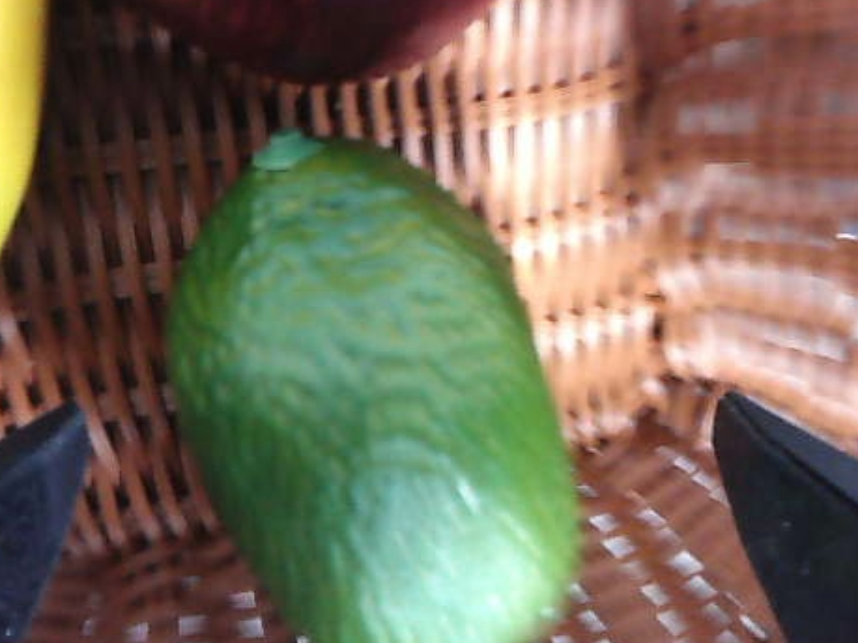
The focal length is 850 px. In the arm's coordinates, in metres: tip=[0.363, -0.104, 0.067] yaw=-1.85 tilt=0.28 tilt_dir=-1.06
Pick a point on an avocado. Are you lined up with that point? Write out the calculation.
Avocado: at (374, 414)
Spot straight below the gripper: (411, 421)
Error right in the image ≈ -0.008 m
Error up in the image ≈ 0.009 m
Image right, in the arm's axes = (cos(yaw), sin(yaw)) = (cos(-1.85), sin(-1.85)) = (-0.276, -0.961)
Image up, in the arm's axes = (-sin(yaw), cos(yaw)) = (0.961, -0.276)
Move = error right × image right + error up × image up = -0.008 × (-0.276, -0.961) + 0.009 × (0.961, -0.276) = (0.011, 0.005) m
Target = tip + move = (0.363, -0.104) + (0.011, 0.005) = (0.374, -0.099) m
Length of the move = √(0.011² + 0.005²) = 0.012 m
Lined up (within 0.02 m)? 0.012 < 0.02, so yes
